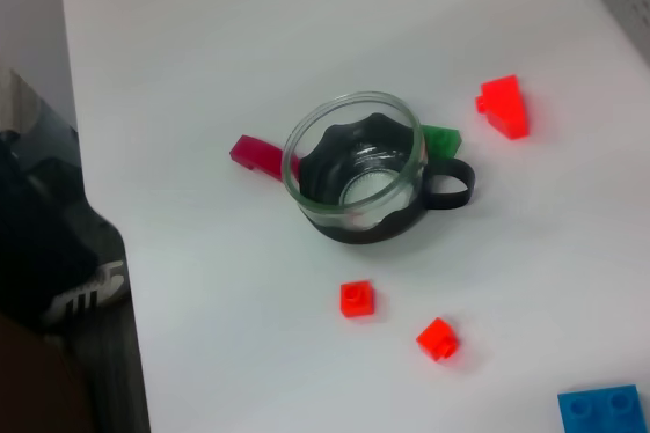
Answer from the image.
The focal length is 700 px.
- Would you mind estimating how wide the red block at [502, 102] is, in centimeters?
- I'd estimate 1.9 cm.
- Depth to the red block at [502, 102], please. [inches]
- The red block at [502, 102] sits about 14.9 in away.
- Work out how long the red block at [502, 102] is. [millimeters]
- That's around 34 mm.
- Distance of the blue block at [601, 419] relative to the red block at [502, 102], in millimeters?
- I get 175 mm.
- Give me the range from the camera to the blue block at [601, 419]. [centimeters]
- It's 28.8 cm away.
